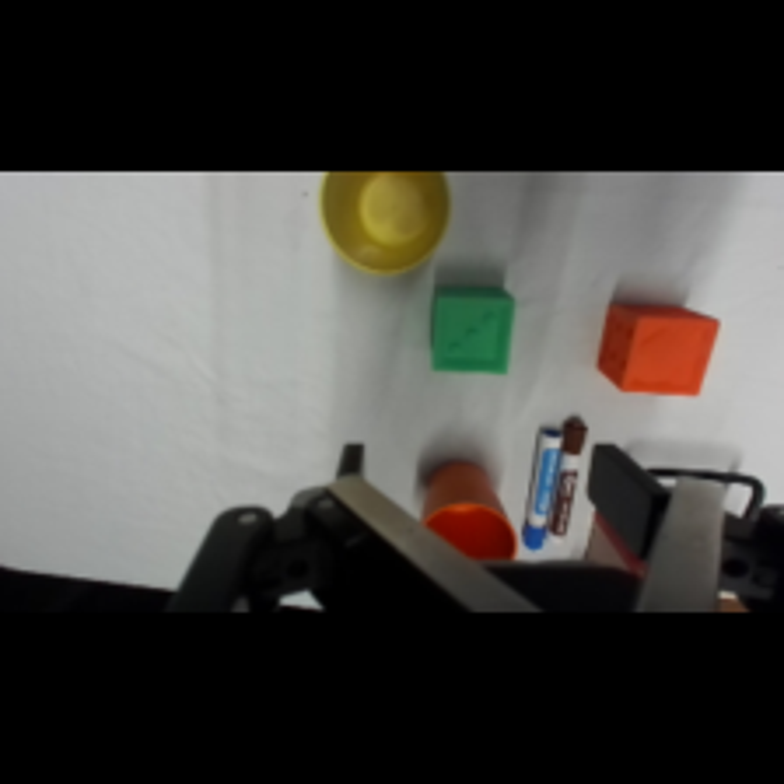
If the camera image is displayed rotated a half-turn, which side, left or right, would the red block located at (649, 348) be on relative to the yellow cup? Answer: left
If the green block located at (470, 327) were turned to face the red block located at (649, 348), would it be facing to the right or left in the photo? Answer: right
